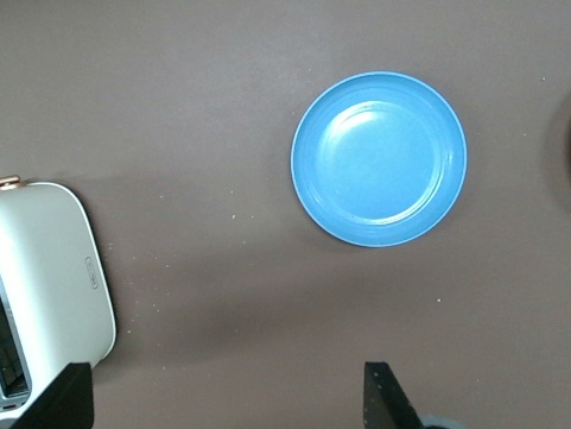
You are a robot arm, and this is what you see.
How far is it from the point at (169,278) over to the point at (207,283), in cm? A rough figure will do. 5 cm
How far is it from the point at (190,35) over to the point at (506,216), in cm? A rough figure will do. 43 cm
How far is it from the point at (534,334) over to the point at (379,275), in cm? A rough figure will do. 20 cm
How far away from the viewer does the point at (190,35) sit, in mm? 526 mm
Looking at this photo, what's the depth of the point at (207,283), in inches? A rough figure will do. 22 in
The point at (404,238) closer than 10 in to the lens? no
